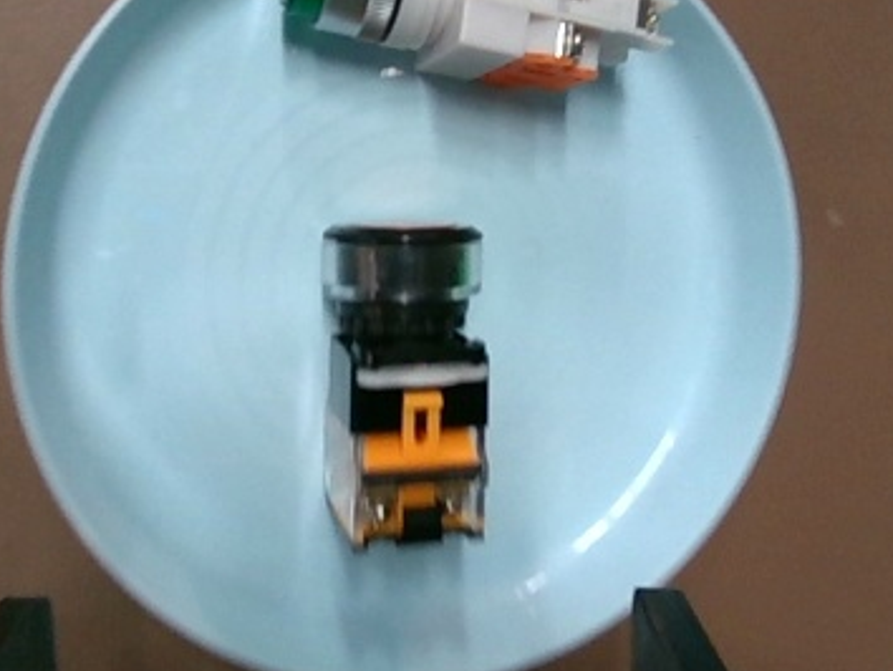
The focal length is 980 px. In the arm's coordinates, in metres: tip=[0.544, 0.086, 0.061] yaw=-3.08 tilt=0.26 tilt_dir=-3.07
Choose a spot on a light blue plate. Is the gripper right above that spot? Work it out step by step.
Light blue plate: at (205, 140)
Where the gripper would land: (294, 487)
Error right in the picture ≈ -0.018 m
Error up in the picture ≈ 0.081 m
Picture right, in the arm's axes = (cos(yaw), sin(yaw)) = (cos(-3.08), sin(-3.08)) = (-0.998, -0.062)
Picture up, in the arm's axes = (-sin(yaw), cos(yaw)) = (0.062, -0.998)
Move = error right · picture right + error up · picture up = -0.018 · (-0.998, -0.062) + 0.081 · (0.062, -0.998) = (0.023, -0.080) m
Target = tip + move = (0.544, 0.086) + (0.023, -0.080) = (0.567, 0.006) m
Distance to move = √(0.023² + (-0.080)²) = 0.083 m
Lined up (within 0.02 m)? 0.083 ≥ 0.02, so no
